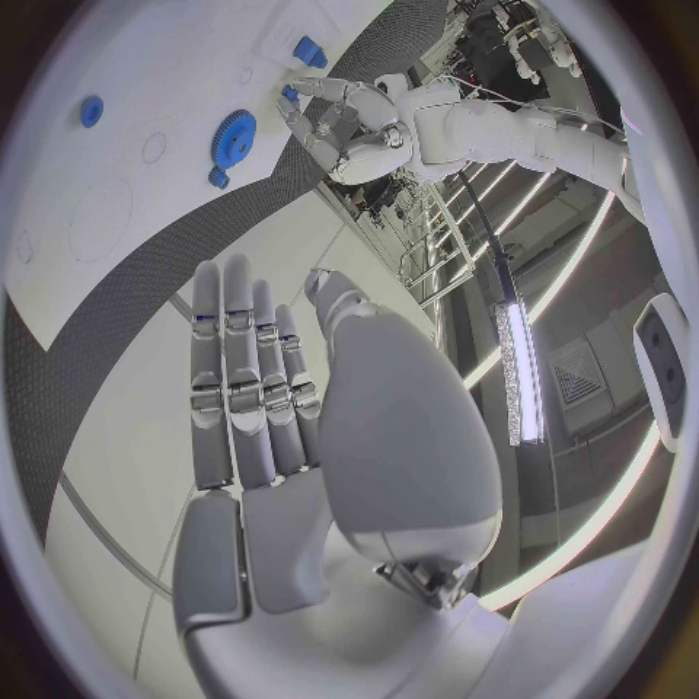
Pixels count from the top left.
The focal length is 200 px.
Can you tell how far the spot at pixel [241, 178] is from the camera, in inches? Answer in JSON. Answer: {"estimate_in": 9.2}
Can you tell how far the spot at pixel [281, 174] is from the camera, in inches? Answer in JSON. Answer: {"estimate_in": 13.7}
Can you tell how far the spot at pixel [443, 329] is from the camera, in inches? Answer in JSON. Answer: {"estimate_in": 87.8}
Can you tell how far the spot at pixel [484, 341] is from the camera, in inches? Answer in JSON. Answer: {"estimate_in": 74.5}
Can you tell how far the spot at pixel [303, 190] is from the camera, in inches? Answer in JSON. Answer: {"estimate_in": 22.4}
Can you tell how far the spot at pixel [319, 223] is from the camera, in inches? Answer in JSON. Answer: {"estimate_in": 38.6}
